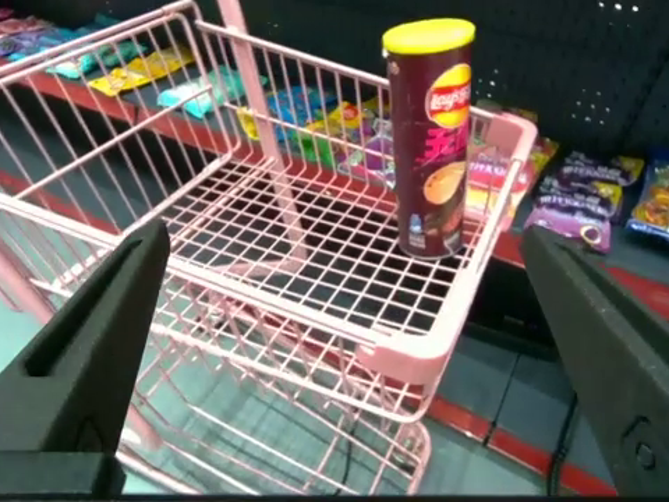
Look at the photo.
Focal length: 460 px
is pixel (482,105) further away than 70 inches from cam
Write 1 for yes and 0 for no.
0

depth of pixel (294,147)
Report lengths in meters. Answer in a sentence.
Pixel (294,147) lies at roughly 0.792 meters from the camera.

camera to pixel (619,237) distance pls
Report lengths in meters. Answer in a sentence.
The range from the camera to pixel (619,237) is 0.634 meters.

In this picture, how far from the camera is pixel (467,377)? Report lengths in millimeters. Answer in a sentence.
The depth of pixel (467,377) is 916 millimeters.

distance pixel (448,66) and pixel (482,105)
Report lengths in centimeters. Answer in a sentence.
A string stretched from pixel (448,66) to pixel (482,105) would measure 55.6 centimeters.

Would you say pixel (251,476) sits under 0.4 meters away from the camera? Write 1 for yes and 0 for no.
0

